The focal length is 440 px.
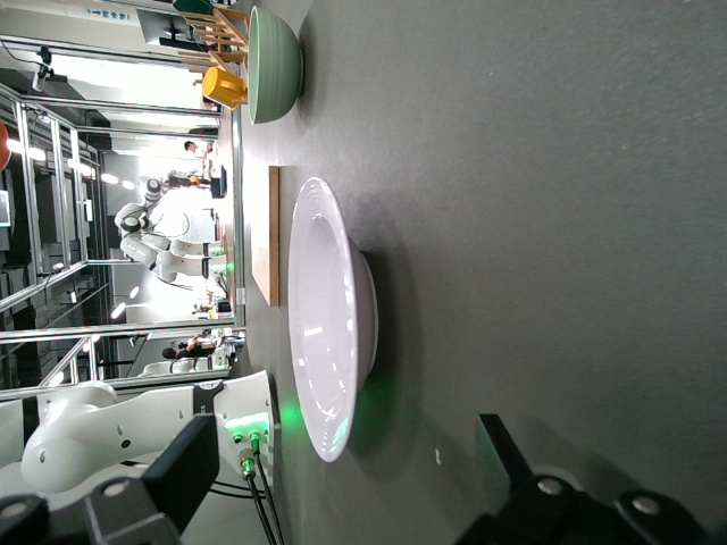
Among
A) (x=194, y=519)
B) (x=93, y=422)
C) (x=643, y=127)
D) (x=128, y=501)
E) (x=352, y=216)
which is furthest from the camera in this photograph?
(x=194, y=519)

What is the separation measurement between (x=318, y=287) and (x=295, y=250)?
0.04 meters

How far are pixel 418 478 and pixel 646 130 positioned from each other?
0.22 metres

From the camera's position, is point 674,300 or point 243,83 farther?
point 243,83

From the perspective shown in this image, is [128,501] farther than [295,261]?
No

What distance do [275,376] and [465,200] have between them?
0.69 metres

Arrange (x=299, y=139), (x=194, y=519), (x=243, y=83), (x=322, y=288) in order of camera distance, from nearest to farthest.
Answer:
(x=322, y=288) < (x=299, y=139) < (x=194, y=519) < (x=243, y=83)

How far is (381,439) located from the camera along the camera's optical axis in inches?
12.39

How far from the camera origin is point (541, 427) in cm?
16.4

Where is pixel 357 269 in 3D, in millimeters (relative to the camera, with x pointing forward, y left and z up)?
(282, 6, 3)

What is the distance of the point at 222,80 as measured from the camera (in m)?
0.93

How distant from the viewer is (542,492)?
0.10 metres

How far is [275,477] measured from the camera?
83.0 cm

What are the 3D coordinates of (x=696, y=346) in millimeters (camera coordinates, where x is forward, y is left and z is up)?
(112, -85, -19)

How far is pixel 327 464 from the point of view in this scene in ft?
1.51

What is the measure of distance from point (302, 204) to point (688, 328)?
1.015 ft

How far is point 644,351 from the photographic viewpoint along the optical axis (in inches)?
4.91

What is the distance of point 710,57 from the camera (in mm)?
107

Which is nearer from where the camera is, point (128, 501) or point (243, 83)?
point (128, 501)

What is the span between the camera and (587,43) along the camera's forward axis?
0.458 feet

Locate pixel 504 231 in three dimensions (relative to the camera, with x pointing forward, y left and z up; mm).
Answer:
(181, -57, 18)

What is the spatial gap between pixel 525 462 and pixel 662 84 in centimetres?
10.8

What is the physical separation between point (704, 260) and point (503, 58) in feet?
0.37
